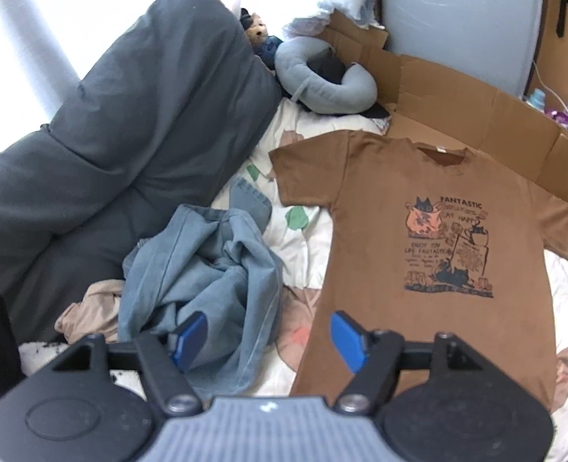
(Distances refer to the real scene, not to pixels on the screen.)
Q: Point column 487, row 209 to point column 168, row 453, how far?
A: Just about 0.768 m.
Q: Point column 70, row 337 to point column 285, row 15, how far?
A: Just about 0.963 m.
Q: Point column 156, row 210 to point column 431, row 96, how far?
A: Just about 0.829 m.
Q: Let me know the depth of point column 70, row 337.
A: I'd say 0.379 m.
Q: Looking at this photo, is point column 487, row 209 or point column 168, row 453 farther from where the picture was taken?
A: Point column 487, row 209, by depth.
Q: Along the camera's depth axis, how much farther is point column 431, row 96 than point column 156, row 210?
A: Something like 0.186 m.
